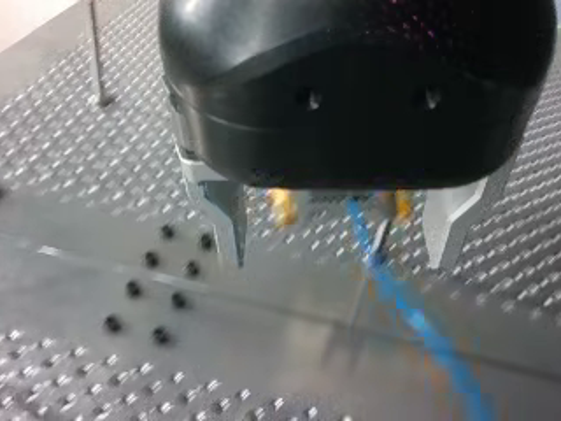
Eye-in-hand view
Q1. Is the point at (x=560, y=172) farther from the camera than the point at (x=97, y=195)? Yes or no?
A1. yes

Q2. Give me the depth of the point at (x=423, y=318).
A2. 36.9 centimeters

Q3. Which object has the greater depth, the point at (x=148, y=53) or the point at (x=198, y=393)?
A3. the point at (x=148, y=53)

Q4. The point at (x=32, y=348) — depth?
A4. 31.5 centimeters

